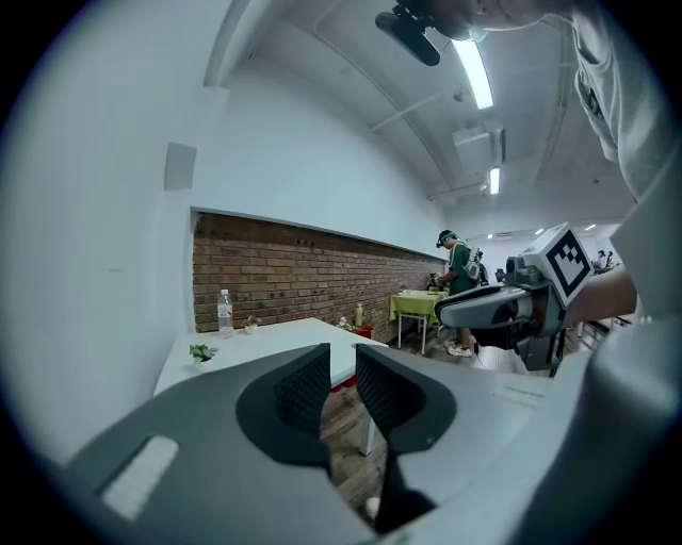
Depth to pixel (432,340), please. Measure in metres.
2.2m
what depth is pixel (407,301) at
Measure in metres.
2.0m
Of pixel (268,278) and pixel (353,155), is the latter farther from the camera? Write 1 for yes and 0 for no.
1
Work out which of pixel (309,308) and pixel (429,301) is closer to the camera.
pixel (309,308)
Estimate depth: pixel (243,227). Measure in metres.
0.9m
